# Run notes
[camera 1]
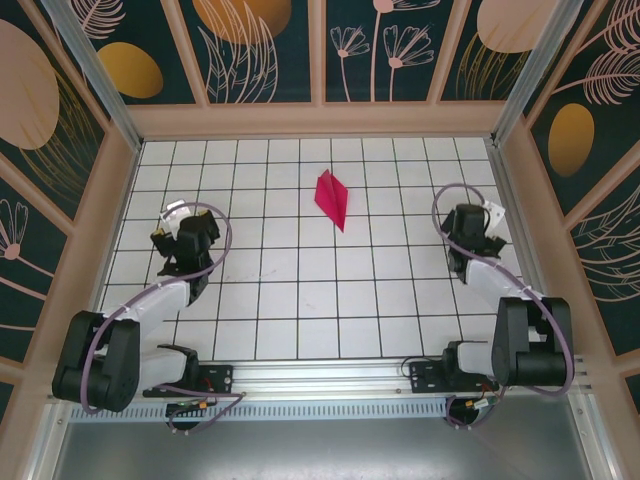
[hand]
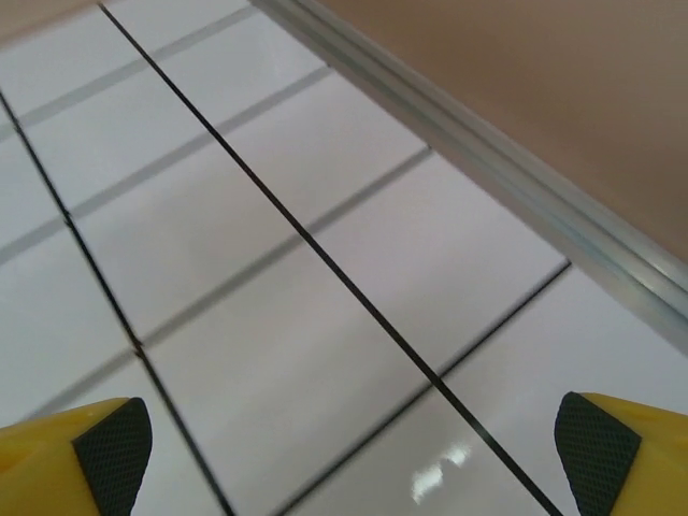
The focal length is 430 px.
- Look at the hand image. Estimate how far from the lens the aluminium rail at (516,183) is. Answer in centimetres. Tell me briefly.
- That's 24 cm.
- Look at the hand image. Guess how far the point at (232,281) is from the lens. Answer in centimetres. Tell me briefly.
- 22 cm.
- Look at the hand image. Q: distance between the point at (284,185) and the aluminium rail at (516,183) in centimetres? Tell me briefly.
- Straight line: 13 cm.
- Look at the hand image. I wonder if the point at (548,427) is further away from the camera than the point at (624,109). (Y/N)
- N
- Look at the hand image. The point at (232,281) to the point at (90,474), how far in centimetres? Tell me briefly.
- That's roughly 15 cm.
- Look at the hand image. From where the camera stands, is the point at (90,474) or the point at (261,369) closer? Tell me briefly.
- I'd say the point at (90,474).
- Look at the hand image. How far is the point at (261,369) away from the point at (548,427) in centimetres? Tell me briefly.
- It comes to 13 cm.
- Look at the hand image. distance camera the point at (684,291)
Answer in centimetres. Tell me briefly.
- It's roughly 20 cm from the lens.
